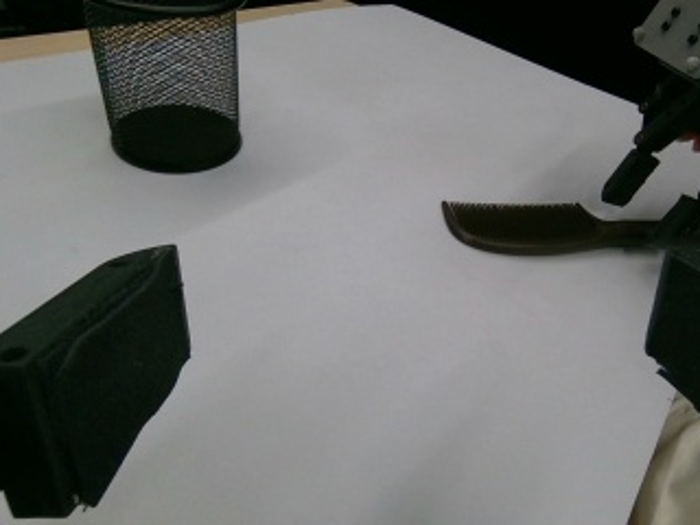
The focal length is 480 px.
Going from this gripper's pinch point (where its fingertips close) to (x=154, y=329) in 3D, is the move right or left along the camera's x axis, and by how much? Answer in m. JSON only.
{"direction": "left", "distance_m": 0.052}

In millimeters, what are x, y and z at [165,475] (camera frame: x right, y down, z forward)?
(-66, 77, 176)

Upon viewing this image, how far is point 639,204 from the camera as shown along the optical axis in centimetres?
35.9

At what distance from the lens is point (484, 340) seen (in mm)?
240

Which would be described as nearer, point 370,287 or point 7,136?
point 370,287

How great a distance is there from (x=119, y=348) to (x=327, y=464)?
0.131 m

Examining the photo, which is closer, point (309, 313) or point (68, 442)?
point (68, 442)

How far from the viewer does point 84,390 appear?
67mm

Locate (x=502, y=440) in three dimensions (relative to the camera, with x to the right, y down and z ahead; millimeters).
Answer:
(66, 77, 200)

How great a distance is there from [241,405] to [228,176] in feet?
0.546

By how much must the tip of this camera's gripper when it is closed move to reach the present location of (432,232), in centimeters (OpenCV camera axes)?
(3.4, -2.1, 18.9)

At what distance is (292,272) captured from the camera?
25.9cm

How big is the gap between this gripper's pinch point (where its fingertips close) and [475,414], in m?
0.124

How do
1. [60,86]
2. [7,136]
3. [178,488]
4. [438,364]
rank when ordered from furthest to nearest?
[60,86], [7,136], [438,364], [178,488]

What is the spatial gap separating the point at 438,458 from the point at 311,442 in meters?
0.052

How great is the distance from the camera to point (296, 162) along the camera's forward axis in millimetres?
337

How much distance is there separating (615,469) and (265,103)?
1.146 ft

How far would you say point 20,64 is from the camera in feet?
1.271

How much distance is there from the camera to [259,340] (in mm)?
225

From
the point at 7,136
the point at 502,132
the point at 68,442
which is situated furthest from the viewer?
the point at 502,132

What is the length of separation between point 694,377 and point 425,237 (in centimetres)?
22.3

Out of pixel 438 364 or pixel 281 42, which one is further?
pixel 281 42

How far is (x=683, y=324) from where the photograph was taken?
77 millimetres

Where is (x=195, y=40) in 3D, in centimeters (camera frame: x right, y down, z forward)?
(-8.2, -11.9, 26.0)

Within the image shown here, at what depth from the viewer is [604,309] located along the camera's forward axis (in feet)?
0.879

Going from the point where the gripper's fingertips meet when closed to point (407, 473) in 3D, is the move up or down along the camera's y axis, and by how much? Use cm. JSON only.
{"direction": "down", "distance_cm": 8.1}

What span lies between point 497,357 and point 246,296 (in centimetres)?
13.0
